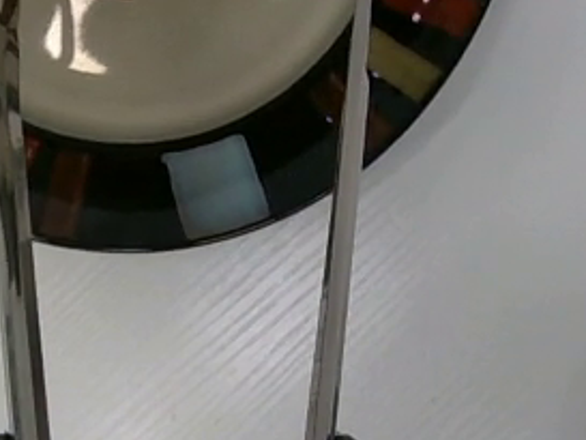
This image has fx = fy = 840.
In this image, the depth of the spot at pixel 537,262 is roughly 308mm.
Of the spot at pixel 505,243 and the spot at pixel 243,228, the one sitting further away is the spot at pixel 505,243.
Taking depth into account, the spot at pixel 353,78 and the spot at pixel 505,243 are 85mm apart.
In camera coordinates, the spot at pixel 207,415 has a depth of 301mm.
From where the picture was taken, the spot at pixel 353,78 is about 266mm away.
